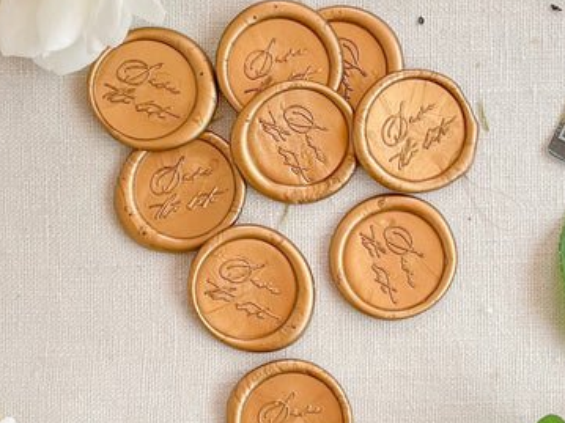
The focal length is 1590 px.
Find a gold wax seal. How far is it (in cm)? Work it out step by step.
Position in the image: (178, 194)
Opposite edges: (118, 217), (238, 172)
Size in the image = √((238 - 118)² + (217 - 172)²) = 128 px
True size ≈ 3.1 cm
Distance from the camera = focal length · true size / size in the image = 1590 · 3.1 / 128 = 38.5 cm
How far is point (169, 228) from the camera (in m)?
0.38
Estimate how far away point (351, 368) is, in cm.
38.7
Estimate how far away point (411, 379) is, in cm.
38.7
